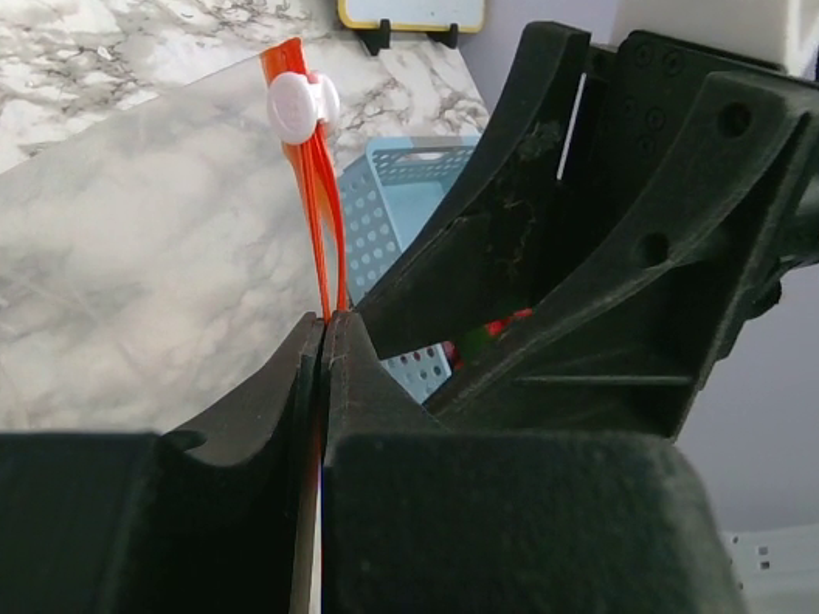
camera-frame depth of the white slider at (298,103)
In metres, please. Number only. 0.130
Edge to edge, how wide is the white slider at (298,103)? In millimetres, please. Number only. 16
